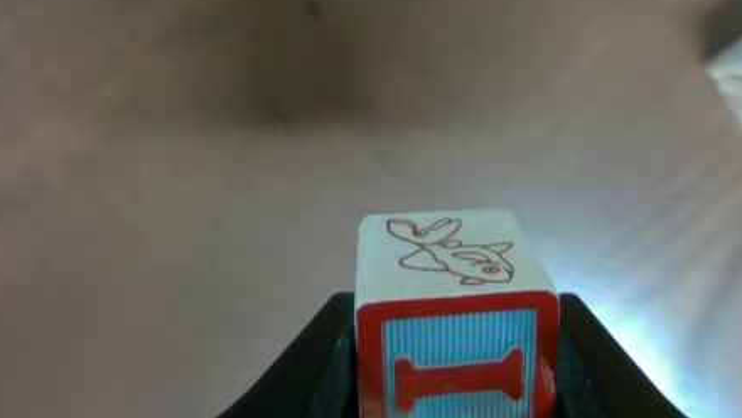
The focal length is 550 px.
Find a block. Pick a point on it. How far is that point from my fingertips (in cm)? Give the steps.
Where the fingertips would meet: pixel (447, 324), depth ≈ 9.5 cm
Block: pixel (457, 312), depth ≈ 7.4 cm
Forward = object depth − fingertip depth = 7.4 − 9.5 = -2.1 cm
Right of the fingertips ≈ 0.2 cm
Down from the fingertips ≈ -0.9 cm
Total distance = √(forward² + right² + down²) = √((-2.1)² + 0.2² + (-0.9)²) = 2.3 cm
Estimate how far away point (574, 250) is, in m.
0.191
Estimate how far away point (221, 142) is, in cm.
18.3
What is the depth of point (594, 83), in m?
0.190
